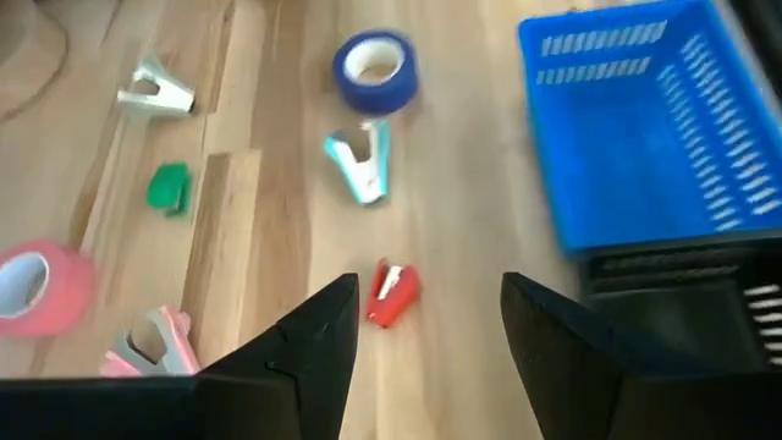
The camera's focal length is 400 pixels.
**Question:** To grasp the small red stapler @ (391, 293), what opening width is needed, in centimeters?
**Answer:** About 2.5 cm across.

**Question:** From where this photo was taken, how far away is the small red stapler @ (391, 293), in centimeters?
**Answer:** 23.4 cm from the camera.

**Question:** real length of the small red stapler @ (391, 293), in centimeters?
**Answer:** Somewhere around 3.8 cm.

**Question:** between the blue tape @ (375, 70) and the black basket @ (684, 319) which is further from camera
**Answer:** The blue tape is further.

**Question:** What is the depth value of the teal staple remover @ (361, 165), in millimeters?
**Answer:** The depth is 269 mm.

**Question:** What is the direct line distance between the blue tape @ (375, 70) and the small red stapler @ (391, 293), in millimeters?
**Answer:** roughly 174 mm

